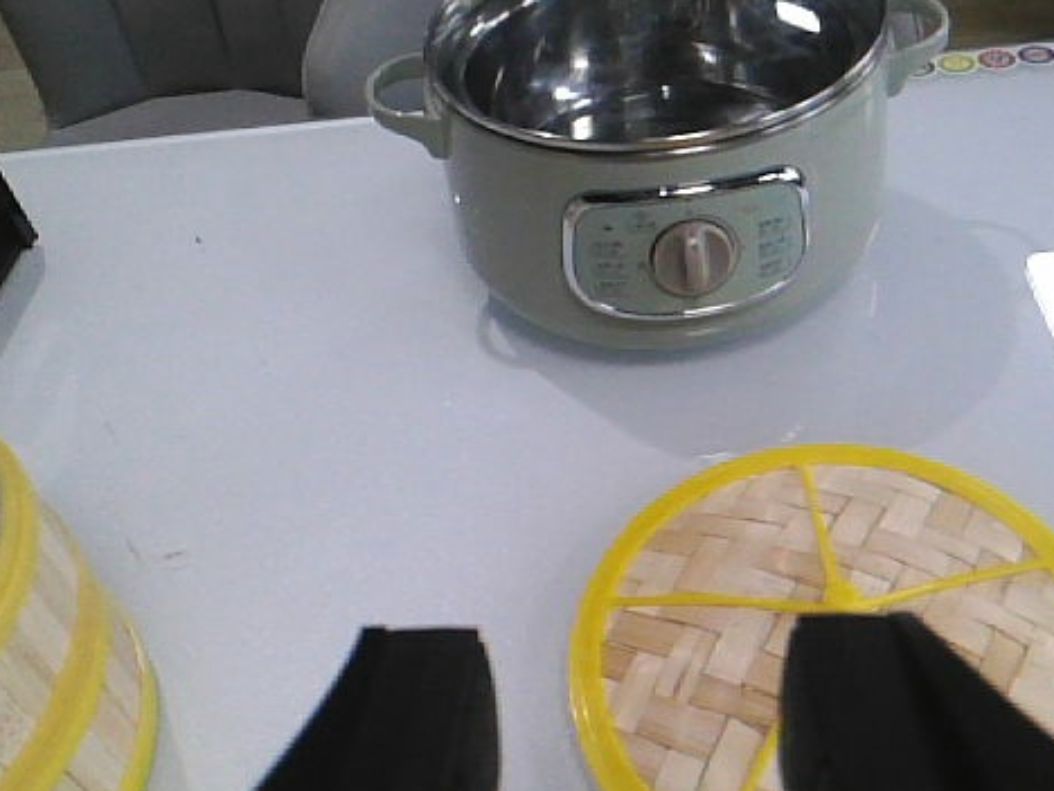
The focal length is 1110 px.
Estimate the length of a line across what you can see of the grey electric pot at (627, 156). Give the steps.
Real span ≈ 25.2 cm
Edge pixels: (429, 40), (879, 206)
Span in pixels = √((879 − 429)² + (206 − 40)²) = 480 px
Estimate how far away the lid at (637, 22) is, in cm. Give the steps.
Real span ≈ 23.5 cm
Edge pixels: (433, 22), (883, 22)
Span in pixels = 883 − 433 = 450 px
Distance = focal length × real span / span in pixels = 1110 × 23.5 / 450 = 58.0 cm
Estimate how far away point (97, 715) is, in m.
0.423
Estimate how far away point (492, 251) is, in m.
0.583
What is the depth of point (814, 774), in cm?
9.4
